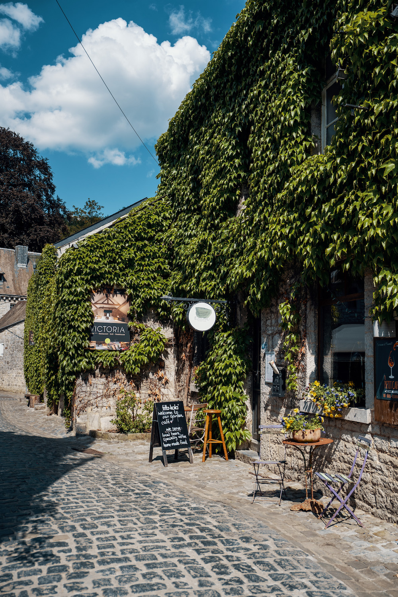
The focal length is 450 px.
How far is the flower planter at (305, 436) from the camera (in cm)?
528.9
